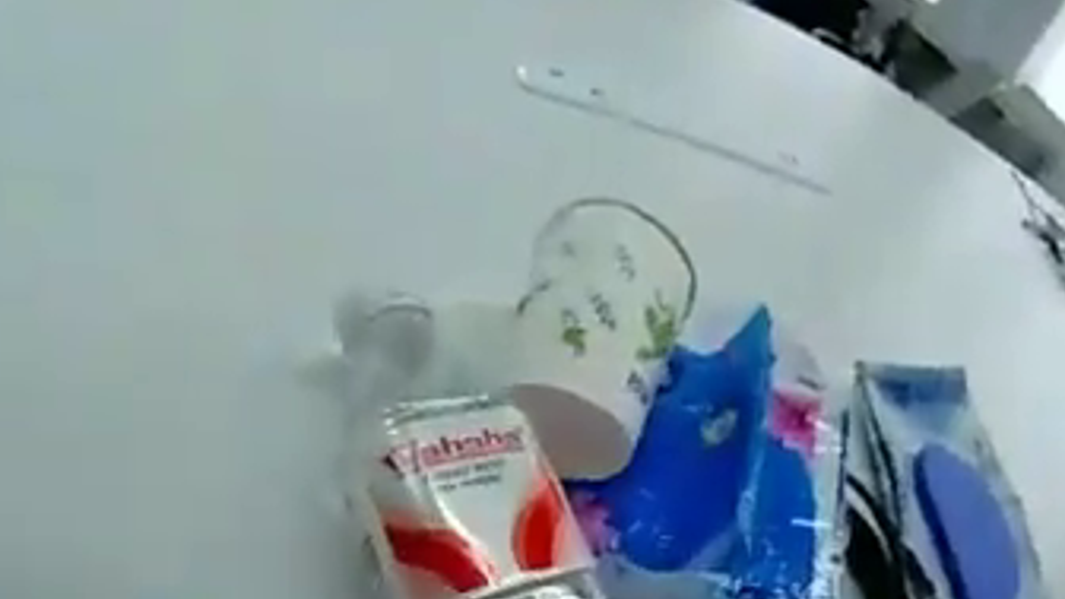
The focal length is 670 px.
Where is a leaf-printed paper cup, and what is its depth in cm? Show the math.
Position in the image: (610, 299)
Edge pixels: (517, 308), (661, 366)
Size in the image = √((661 − 517)² + (366 − 308)²) = 155 px
Actual size ≈ 5.1 cm
Depth = focal length × actual size / size in the image = 670 × 5.1 / 155 = 22.0 cm
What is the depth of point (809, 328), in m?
0.366
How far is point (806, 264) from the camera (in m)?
0.414
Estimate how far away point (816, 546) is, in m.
0.221
